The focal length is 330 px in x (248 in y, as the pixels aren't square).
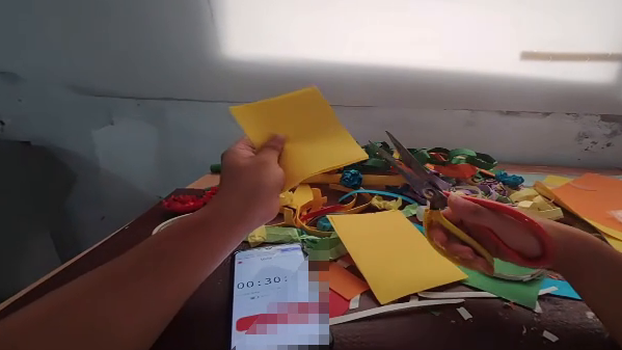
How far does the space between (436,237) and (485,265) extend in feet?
0.17

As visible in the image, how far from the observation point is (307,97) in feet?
1.22

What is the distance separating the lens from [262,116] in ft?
1.22

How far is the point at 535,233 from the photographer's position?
0.772 feet

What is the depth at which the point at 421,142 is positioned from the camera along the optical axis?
80.8 centimetres

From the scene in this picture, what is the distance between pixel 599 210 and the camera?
43.0 centimetres

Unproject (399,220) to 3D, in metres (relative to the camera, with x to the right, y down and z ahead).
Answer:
(0.109, 0.074, 0.396)

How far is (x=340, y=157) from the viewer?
0.34m

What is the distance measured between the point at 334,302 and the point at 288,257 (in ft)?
0.28

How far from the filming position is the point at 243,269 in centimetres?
35.8

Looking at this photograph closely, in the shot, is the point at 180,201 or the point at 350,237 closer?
the point at 350,237

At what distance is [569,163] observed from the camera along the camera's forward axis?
0.74 m

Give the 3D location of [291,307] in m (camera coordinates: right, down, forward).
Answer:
(-0.014, 0.152, 0.307)

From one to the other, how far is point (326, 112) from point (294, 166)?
0.09 meters

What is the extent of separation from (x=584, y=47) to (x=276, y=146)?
71.2 cm

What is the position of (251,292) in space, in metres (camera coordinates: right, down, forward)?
(-0.050, 0.139, 0.324)

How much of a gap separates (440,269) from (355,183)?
23.9 cm

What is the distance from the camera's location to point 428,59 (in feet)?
2.13

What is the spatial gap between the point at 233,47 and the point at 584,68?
762 millimetres
